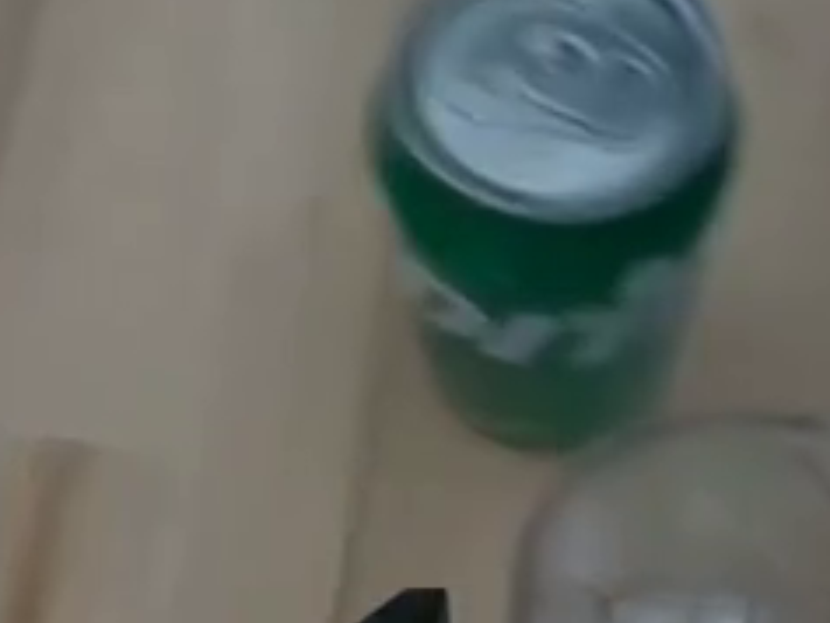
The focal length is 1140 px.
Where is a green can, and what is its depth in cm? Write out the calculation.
Position in the image: (555, 106)
Endpoints: (372, 137), (706, 233)
Size in pixels = √((706 - 372)² + (233 - 137)²) = 348 px
True size ≈ 5.8 cm
Distance = focal length · true size / size in pixels = 1140 · 5.8 / 348 = 19.0 cm
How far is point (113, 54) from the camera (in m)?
0.326
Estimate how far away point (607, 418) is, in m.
0.274
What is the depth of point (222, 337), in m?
0.301
